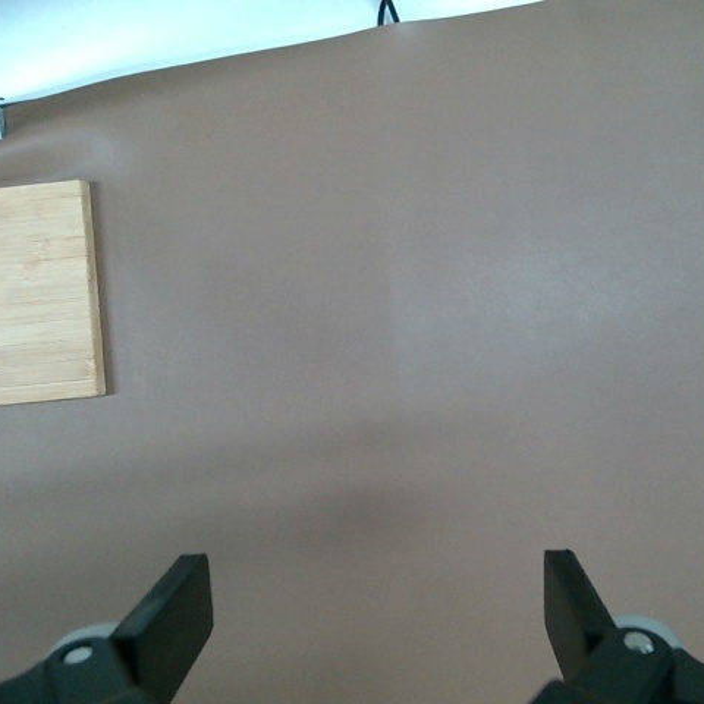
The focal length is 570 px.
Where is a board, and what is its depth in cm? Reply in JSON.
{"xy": [24, 343], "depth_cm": 61.7}
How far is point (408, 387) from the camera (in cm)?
60.7
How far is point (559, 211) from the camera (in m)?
0.60
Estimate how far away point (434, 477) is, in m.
0.60
